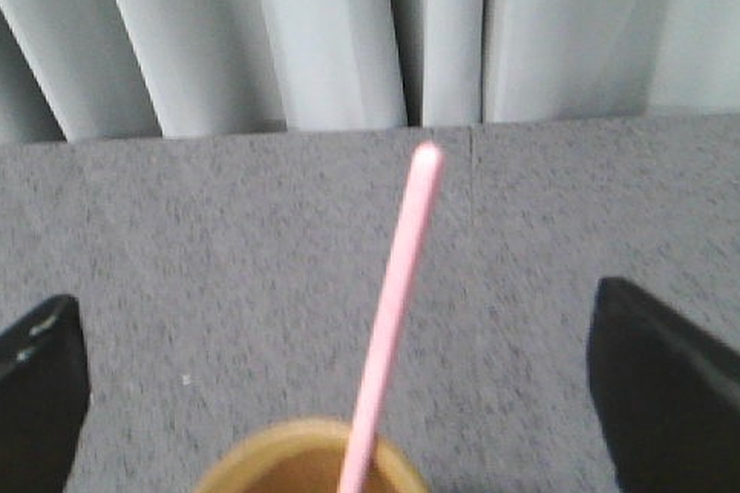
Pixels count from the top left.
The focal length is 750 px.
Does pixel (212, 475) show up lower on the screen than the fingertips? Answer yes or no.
Yes.

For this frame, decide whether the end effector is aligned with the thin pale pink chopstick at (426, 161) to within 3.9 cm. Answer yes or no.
Yes.

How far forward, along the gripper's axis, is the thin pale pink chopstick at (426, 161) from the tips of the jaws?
Approx. 3.2 in.

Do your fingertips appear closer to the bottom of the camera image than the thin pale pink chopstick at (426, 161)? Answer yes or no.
Yes.

